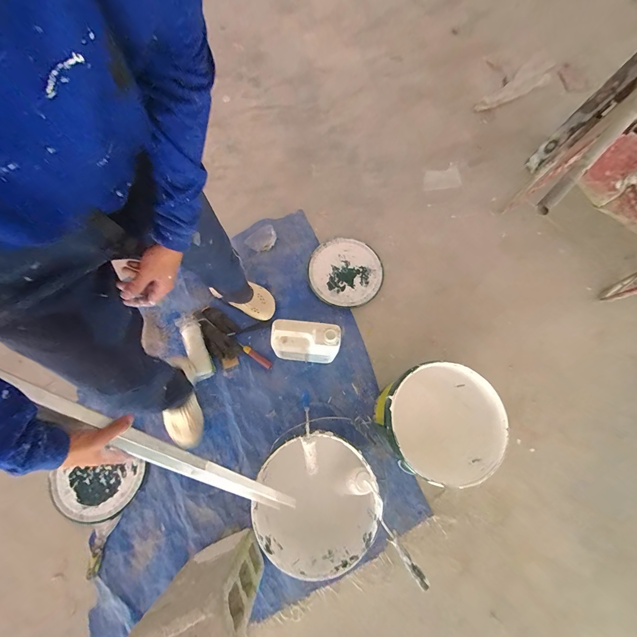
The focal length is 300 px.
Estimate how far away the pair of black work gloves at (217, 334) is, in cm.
109.5
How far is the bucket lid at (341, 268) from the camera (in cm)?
119.8
